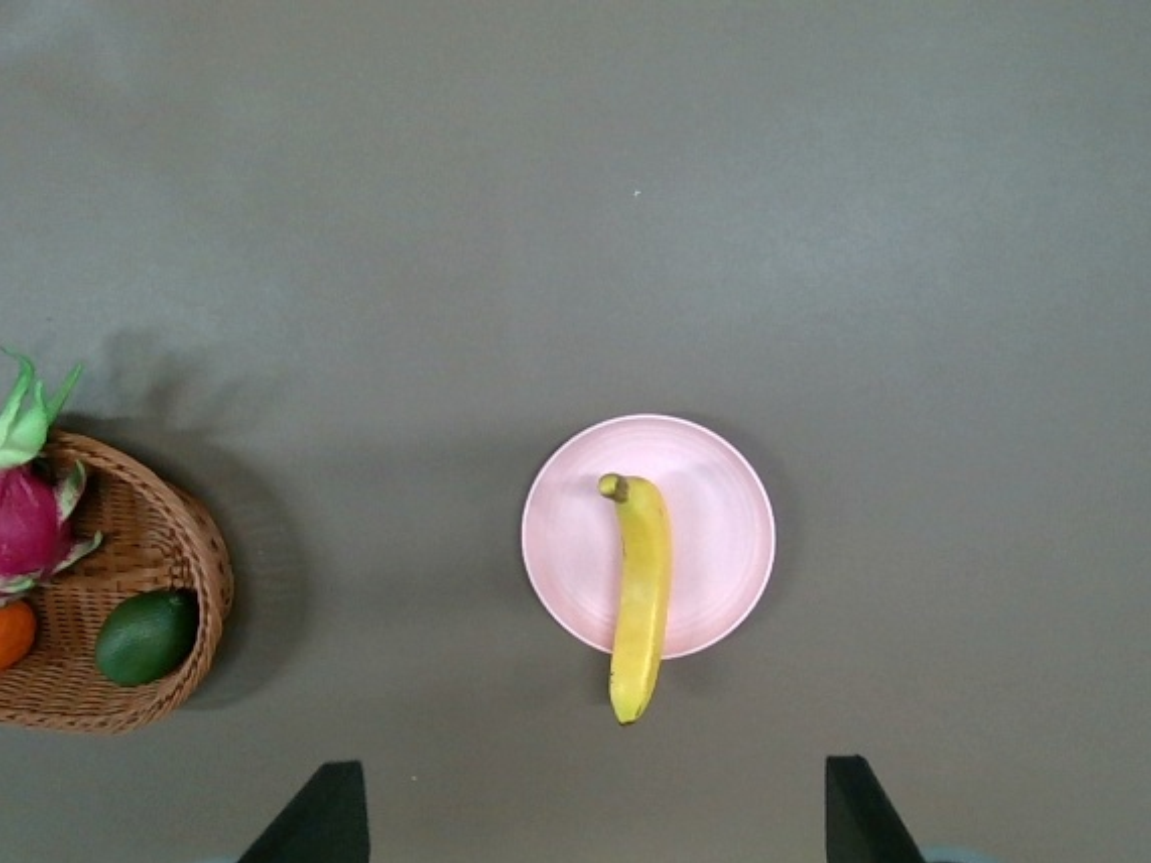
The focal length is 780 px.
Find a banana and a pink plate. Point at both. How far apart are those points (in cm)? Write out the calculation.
Banana: pixel (640, 505), depth ≈ 56.0 cm
Pink plate: pixel (716, 499), depth ≈ 60.9 cm
Gap in the image plane ≈ 5.9 cm
Depth gap = 60.9 - 56.0 = 4.9 cm
Distance = sqrt(gap in the image plane^2 + depth gap^2) = sqrt(5.9^2 + 4.9^2) = 7.7 cm
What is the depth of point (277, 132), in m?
0.584
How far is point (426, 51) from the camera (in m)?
0.566
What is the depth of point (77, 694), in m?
0.639
